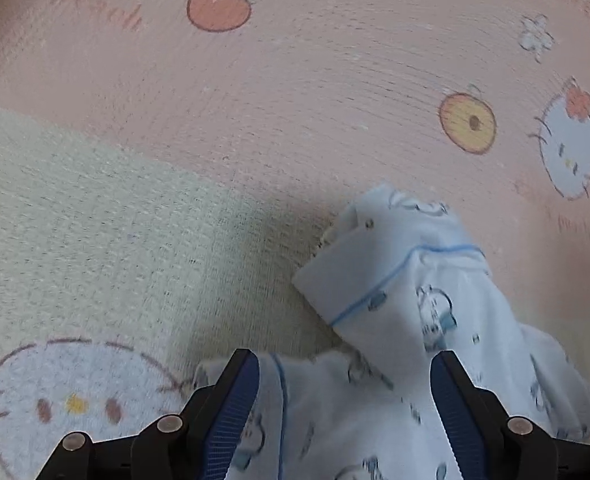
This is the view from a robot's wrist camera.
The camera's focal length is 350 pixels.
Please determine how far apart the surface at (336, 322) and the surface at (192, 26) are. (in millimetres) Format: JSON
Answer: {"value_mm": 279}
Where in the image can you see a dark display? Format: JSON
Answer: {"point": null}
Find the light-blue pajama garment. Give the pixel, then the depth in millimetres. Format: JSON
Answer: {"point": [405, 308], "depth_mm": 173}
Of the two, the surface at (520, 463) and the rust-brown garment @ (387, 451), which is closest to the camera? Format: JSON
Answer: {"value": null}
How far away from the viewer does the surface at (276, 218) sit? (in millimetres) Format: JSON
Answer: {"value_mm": 216}
